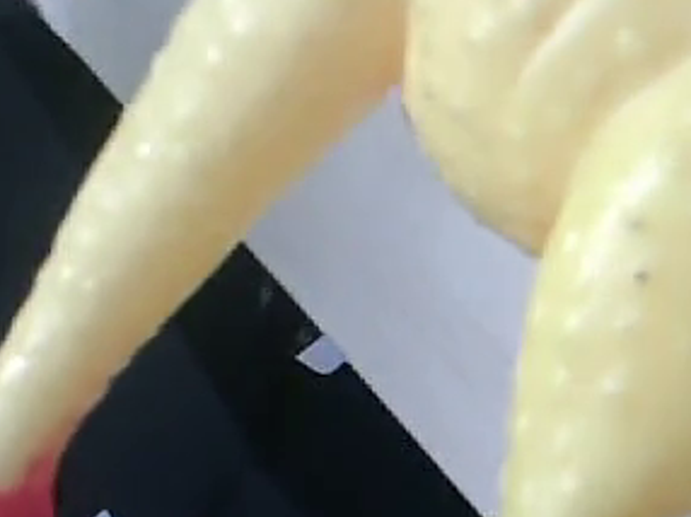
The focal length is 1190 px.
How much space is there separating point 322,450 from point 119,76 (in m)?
0.20

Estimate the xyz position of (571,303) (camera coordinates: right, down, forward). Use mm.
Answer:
(19, 4, 100)

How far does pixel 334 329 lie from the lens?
326 millimetres

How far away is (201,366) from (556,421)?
373mm

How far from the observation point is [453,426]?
303mm

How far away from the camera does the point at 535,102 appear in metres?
0.10

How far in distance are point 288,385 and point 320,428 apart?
0.02m

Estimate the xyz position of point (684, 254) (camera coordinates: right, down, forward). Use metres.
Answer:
(0.027, 0.000, 0.094)

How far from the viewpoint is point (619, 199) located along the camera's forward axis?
0.10 metres

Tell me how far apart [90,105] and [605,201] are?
30.7cm

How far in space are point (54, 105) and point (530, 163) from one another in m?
0.31

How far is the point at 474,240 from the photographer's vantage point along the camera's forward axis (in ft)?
0.93

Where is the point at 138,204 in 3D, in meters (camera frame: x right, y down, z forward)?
(-0.023, -0.006, 0.138)

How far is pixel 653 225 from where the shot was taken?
0.10 metres

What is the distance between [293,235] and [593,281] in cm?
23.3

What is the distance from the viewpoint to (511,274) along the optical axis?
0.28m

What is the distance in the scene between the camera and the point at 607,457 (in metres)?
0.10

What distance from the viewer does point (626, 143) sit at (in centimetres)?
9.9
